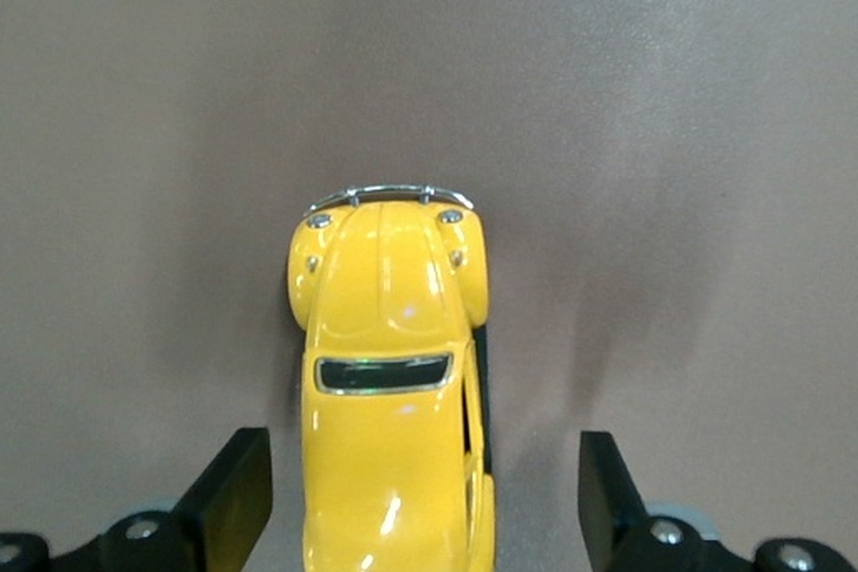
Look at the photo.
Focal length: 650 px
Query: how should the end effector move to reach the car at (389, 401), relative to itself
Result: 0.007 m to the left, 0.024 m up and 0.023 m back
